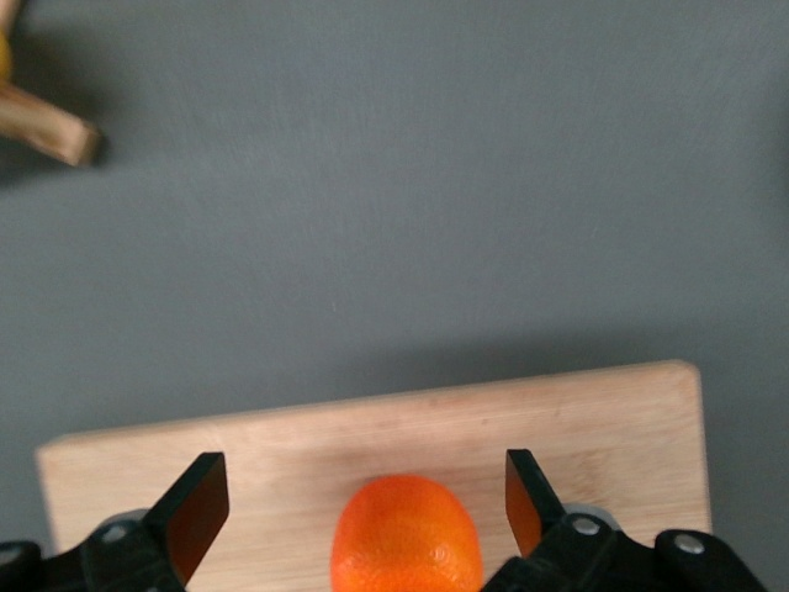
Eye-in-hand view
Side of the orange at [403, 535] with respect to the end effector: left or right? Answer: Right
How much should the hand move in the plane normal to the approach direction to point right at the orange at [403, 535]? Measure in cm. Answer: Right 1.2 cm, then down 3.5 cm
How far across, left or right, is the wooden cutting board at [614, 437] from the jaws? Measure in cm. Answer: Right 11.6 cm
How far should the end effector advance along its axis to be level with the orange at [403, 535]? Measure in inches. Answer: 1.0 in
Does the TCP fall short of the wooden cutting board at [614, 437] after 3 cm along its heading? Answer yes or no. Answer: Yes
